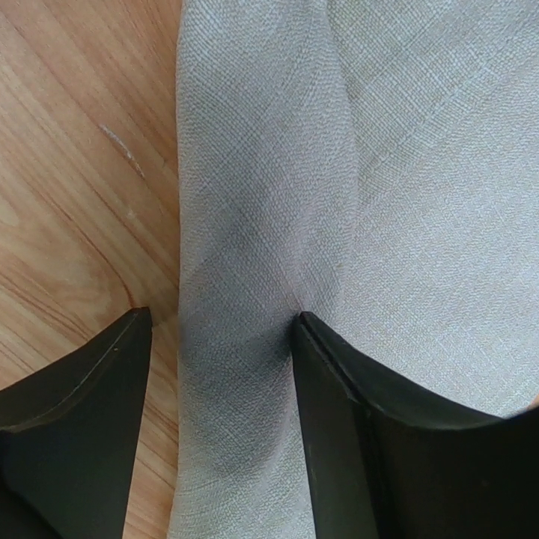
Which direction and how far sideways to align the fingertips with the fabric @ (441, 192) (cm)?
8.1 centimetres right
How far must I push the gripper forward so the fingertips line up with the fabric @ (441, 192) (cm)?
5.1 centimetres
